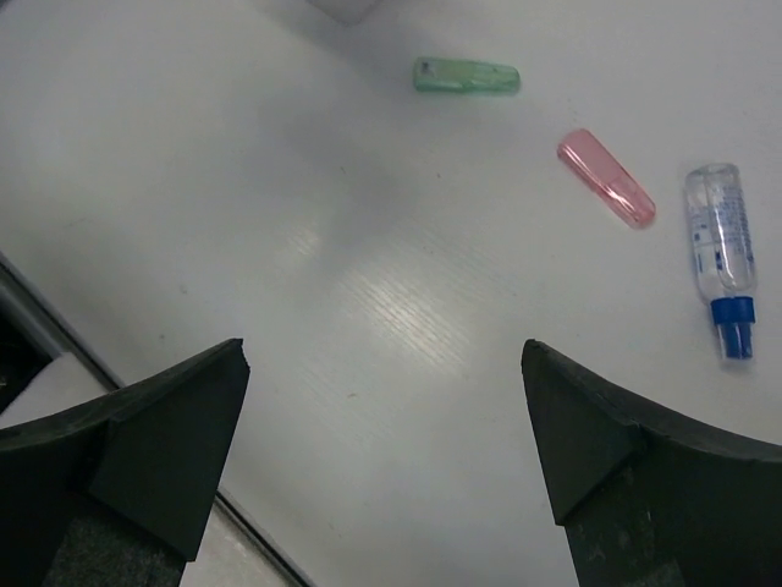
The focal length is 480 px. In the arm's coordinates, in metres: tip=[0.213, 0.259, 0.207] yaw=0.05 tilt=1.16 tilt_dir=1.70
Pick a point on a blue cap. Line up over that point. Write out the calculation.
Blue cap: at (731, 314)
Where the gripper would land: (442, 395)
Gap right in the picture: about 0.184 m
Gap up in the picture: about 0.047 m
Picture right, in the arm's axes = (cos(yaw), sin(yaw)) = (cos(0.05), sin(0.05)) = (0.999, 0.050)
Picture up, in the arm's axes = (-sin(yaw), cos(yaw)) = (-0.050, 0.999)
Move = gap right * picture right + gap up * picture up = 0.184 * (0.999, 0.050) + 0.047 * (-0.050, 0.999) = (0.181, 0.056) m
Target = tip + move = (0.213, 0.259) + (0.181, 0.056) = (0.394, 0.315) m
Length of the move = sqrt(0.181^2 + 0.056^2) = 0.189 m
Lined up to begin with (within 0.02 m)? 0.189 >= 0.02, so no
